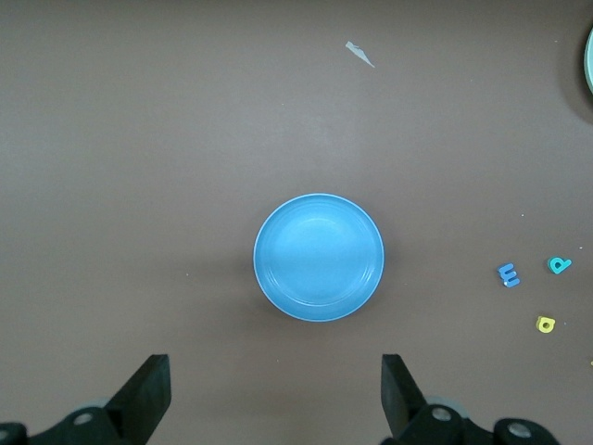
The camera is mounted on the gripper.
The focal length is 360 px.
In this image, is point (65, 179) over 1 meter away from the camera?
no
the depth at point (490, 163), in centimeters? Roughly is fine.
Around 55 centimeters.
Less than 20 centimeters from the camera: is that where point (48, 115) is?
no
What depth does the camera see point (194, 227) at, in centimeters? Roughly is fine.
About 57 centimeters.
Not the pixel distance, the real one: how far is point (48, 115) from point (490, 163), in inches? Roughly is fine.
Close to 27 inches.
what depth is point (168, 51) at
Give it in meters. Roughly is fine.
It's about 0.54 meters away.
